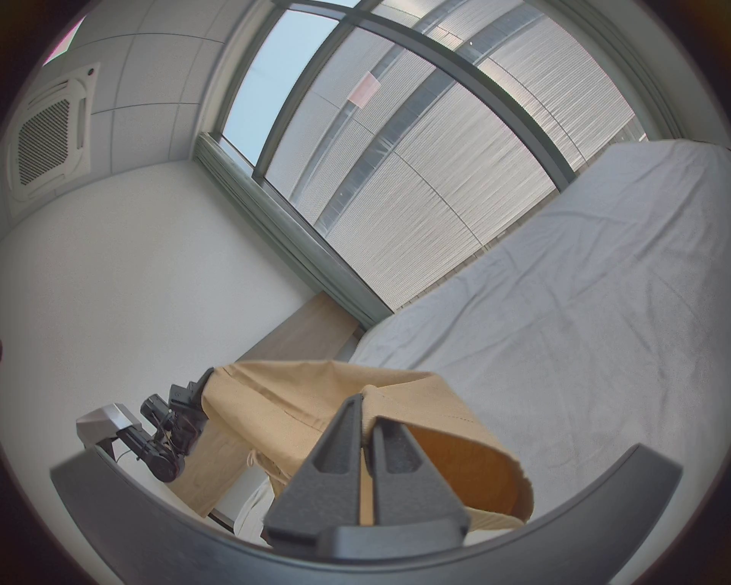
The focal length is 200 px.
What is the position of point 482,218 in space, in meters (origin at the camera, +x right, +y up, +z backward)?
(0.665, 0.423, -0.975)

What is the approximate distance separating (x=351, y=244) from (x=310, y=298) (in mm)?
527

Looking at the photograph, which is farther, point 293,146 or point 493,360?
point 293,146

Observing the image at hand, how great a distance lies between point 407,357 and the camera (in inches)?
28.27

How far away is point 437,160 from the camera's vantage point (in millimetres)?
942

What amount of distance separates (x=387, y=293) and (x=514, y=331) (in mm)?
1082

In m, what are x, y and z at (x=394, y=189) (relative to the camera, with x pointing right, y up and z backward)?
(0.180, 0.634, -1.121)

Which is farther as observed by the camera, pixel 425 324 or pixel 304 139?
pixel 304 139

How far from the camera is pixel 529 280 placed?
1.536ft

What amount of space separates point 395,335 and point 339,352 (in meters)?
0.484

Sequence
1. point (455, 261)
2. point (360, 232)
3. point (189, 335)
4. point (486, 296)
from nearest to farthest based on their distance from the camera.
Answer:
point (486, 296)
point (189, 335)
point (455, 261)
point (360, 232)

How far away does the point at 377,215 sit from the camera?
124.1cm

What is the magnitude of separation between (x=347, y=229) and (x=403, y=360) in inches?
39.86

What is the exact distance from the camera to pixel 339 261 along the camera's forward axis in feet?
4.713

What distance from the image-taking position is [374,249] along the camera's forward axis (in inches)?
53.26

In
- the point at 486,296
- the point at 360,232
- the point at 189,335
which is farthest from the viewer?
the point at 360,232

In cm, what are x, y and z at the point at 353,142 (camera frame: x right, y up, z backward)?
(-7.1, 96.7, -107.8)

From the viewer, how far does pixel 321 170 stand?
126.0cm

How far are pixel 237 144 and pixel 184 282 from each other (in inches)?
59.52

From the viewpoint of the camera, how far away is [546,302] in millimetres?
362

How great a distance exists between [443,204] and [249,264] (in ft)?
4.498

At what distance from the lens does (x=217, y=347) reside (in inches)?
35.31

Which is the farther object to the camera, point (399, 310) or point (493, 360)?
point (399, 310)
